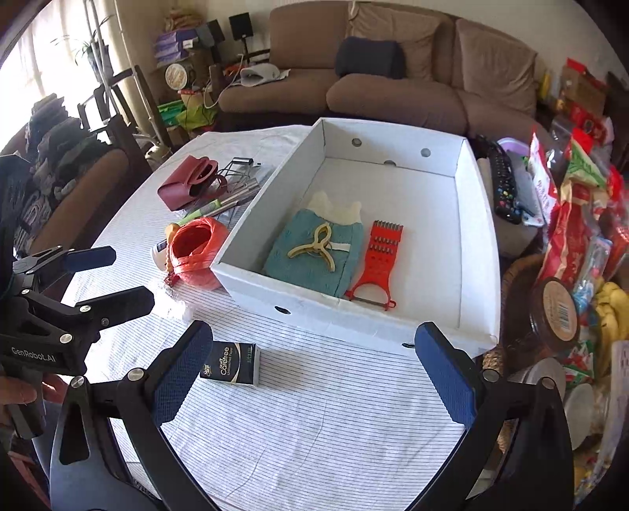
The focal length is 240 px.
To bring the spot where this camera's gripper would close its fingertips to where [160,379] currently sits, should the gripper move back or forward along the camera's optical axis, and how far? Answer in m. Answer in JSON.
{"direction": "back", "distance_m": 0.066}

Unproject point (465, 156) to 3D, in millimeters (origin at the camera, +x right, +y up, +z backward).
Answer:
(288, 183, -366)

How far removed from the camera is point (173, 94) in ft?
4.616

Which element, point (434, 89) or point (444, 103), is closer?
point (444, 103)

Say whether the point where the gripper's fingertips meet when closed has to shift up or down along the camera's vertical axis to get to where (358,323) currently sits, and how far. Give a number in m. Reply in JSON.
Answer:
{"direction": "down", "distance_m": 0.031}

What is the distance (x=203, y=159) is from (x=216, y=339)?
345 mm

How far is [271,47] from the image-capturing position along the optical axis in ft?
4.009

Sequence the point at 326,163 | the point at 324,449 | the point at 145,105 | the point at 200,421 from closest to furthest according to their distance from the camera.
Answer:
the point at 324,449 → the point at 200,421 → the point at 326,163 → the point at 145,105

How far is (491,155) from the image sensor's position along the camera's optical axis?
0.340 metres

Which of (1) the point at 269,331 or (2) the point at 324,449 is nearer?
(2) the point at 324,449

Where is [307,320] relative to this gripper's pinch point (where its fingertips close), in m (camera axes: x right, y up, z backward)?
(-0.007, -0.041, -0.142)

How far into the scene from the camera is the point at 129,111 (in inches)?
46.43

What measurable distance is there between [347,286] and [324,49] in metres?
1.534

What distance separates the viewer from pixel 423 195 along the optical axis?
431 mm

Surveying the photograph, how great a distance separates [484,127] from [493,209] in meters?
0.833

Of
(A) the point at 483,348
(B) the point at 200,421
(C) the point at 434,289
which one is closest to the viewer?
(A) the point at 483,348

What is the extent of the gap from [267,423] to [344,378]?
0.112 m

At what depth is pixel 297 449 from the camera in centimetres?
21.7

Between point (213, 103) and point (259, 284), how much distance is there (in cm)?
142.2

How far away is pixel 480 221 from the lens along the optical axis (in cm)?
27.9

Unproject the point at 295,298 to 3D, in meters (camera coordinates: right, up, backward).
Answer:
(-0.016, -0.043, -0.229)

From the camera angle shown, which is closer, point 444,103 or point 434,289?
point 434,289

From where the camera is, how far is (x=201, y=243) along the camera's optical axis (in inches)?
13.21

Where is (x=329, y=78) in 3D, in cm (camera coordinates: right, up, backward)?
(8.8, 92.2, -103.3)

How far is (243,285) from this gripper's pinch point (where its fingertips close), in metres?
0.147

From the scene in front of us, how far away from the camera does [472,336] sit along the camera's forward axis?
7.18 inches

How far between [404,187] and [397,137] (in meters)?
0.106
